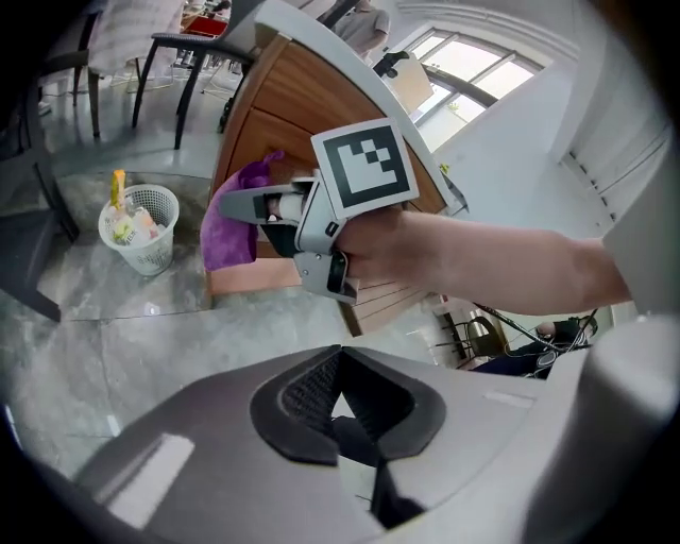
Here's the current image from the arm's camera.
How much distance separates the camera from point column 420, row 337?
1.470 meters
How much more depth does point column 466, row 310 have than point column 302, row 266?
1.888 meters
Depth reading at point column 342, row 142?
0.091 meters
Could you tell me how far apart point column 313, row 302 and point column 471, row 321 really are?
1.951 meters
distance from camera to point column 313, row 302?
0.894 meters
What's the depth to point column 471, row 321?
1.586 meters
